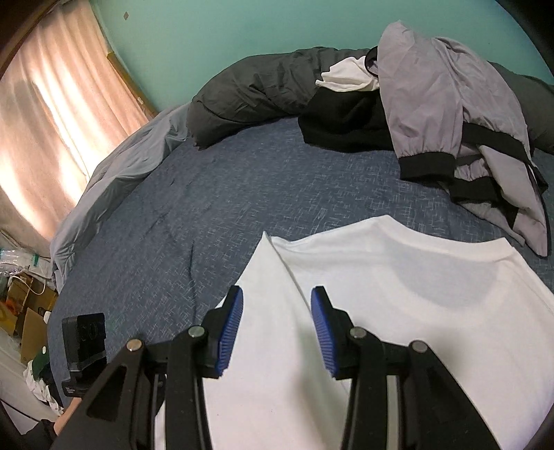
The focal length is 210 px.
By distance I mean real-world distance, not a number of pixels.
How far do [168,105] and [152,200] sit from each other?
112.4 centimetres

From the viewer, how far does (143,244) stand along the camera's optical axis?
0.417 m

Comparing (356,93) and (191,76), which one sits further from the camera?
(191,76)

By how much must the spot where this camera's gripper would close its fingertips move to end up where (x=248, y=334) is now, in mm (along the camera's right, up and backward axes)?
(-31, -65, -74)

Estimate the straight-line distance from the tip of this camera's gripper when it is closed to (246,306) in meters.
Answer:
0.107

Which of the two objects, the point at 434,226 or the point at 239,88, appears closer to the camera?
the point at 434,226

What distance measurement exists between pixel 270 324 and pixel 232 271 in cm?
10.4

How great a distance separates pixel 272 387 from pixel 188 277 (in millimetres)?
206

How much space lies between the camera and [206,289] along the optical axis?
276mm

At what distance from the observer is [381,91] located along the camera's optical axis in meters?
0.265

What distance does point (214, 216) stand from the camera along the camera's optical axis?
0.381 m

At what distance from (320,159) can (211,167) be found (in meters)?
0.308

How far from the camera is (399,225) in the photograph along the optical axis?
22.3 cm

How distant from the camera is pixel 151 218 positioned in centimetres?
48.0

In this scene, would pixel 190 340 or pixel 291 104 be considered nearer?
pixel 190 340

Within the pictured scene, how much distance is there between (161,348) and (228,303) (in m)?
0.041

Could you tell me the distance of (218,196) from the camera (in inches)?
16.52

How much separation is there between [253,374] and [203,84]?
52.77 inches

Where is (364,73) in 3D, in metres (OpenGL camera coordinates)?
(0.183, 0.341, -0.318)

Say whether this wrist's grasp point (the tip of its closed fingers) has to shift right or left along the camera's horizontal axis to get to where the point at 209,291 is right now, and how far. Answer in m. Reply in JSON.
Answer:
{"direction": "left", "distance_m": 0.093}

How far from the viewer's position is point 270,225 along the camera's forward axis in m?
0.308

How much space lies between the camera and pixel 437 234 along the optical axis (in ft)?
0.661

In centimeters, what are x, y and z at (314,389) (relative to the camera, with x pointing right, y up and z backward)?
(3.4, -13.5, -15.1)

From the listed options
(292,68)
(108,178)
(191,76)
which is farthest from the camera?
(191,76)

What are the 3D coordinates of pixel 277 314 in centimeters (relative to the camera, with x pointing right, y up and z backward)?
(0.1, -7.9, -20.5)

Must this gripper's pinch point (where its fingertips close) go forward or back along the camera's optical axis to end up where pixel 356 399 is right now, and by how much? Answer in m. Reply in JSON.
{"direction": "back", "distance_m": 0.085}

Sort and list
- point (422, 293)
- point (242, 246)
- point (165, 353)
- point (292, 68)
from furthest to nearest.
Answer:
point (292, 68) > point (242, 246) > point (422, 293) > point (165, 353)
